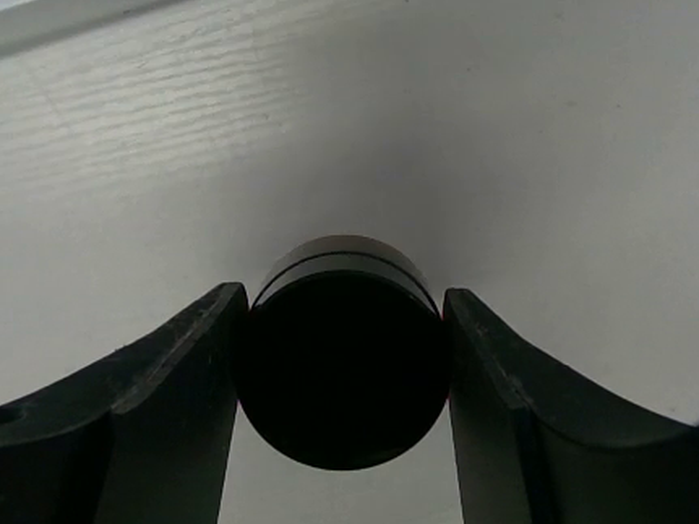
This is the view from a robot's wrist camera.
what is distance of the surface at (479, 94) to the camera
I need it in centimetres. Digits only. 17.8
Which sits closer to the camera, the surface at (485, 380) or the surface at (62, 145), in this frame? surface at (485, 380)
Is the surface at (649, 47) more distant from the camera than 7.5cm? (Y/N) Y.
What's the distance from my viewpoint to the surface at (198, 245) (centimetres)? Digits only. 18.6
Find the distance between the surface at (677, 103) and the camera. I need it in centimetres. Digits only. 18.1
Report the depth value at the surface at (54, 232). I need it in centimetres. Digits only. 18.3
